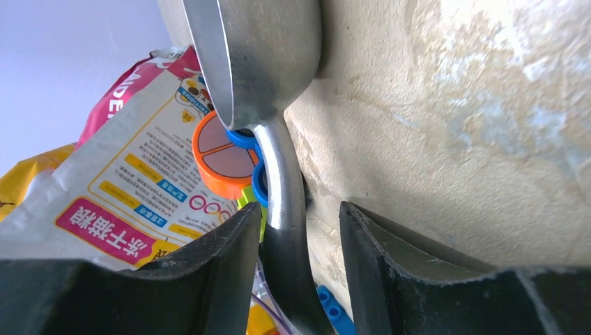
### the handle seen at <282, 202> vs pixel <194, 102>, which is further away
pixel <194, 102>

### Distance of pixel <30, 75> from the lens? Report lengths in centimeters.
about 62.3 centimeters

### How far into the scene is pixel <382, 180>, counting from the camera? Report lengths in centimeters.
about 11.3 centimeters

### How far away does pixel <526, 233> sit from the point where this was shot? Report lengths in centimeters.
about 6.8 centimeters

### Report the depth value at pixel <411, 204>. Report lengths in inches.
about 4.1 inches

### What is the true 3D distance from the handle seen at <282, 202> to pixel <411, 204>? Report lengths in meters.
about 0.047 meters

